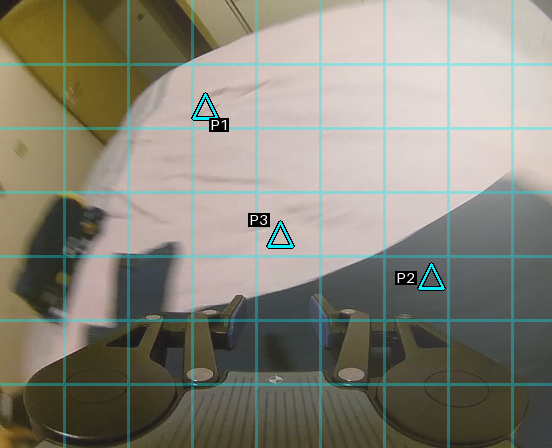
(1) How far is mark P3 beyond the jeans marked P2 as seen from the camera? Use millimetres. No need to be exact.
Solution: 114
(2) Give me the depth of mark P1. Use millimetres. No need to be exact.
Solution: 526
